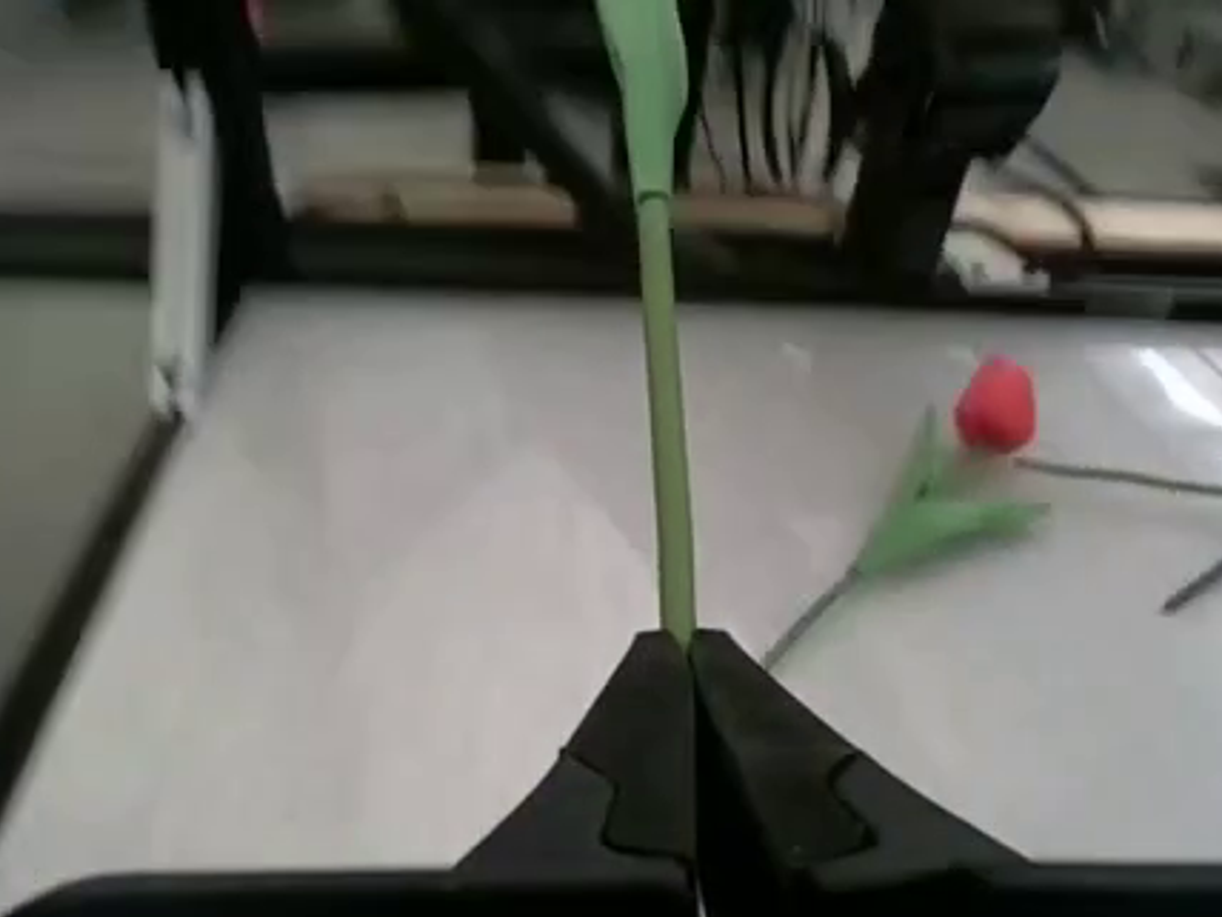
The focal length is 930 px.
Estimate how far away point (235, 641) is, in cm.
32.0
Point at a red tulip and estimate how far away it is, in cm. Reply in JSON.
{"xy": [997, 412], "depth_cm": 41.0}
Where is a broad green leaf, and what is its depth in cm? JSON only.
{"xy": [929, 529], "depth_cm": 37.5}
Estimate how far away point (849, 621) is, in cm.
34.6
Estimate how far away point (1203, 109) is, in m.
3.710
